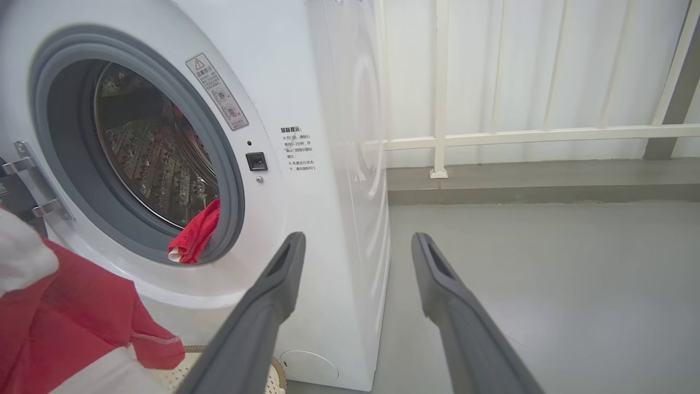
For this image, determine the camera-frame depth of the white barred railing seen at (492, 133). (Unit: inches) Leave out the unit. 43.7
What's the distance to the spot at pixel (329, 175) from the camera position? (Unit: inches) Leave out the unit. 11.2
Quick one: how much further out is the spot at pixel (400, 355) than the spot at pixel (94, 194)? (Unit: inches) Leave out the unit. 5.5
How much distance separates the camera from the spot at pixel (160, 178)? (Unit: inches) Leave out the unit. 25.9
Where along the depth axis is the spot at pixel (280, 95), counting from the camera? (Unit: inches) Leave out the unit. 10.0
